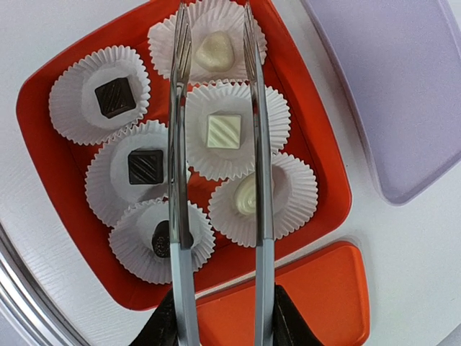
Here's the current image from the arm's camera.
**Question:** Relative to the gripper, how far over to the left or right is the chocolate @ (114, 95) in cm?
**Answer:** Left by 8.1 cm.

**Question:** gripper to the white paper cup @ (212, 16) move?? left right up down fwd back
[cm]
**Answer:** Left by 0.8 cm; up by 12.3 cm; forward by 14.0 cm.

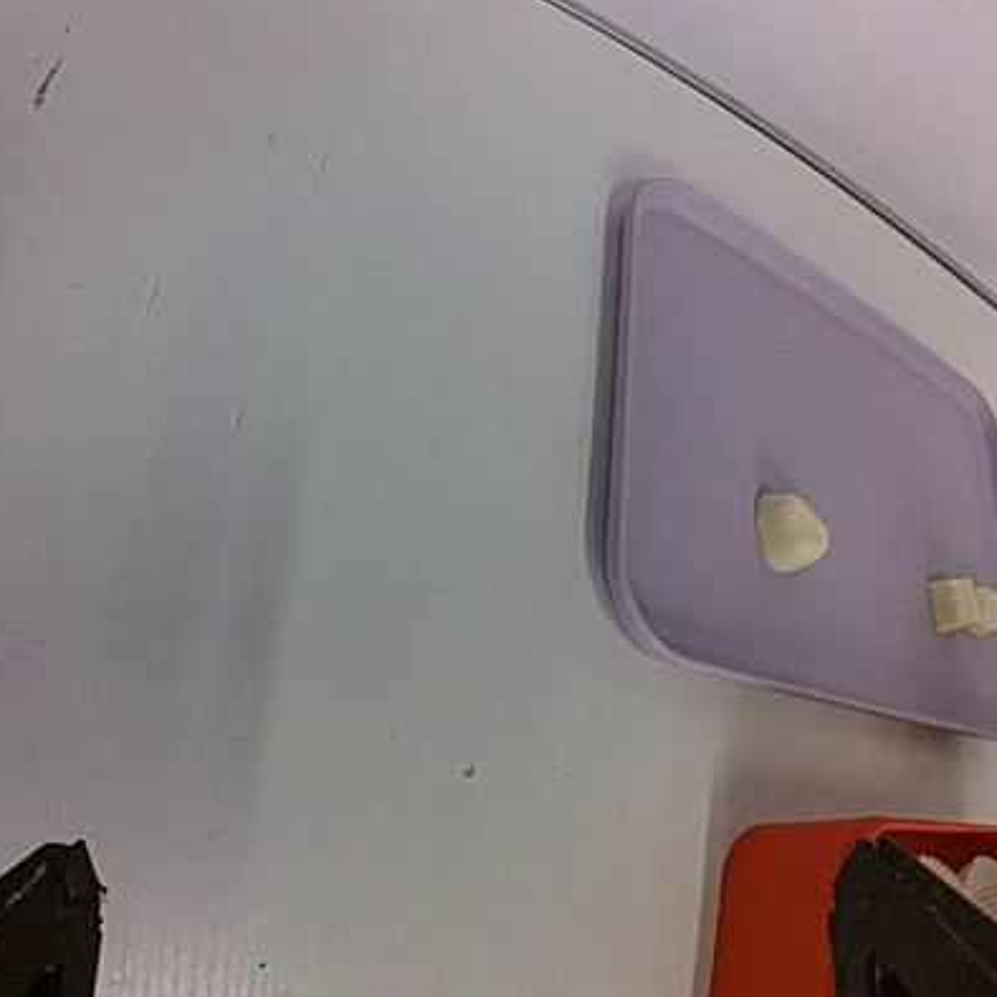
**Question:** Relative to the gripper, how far over to the left or right is the lilac tray @ (757, 378) in cm?
**Answer:** Right by 13.0 cm.

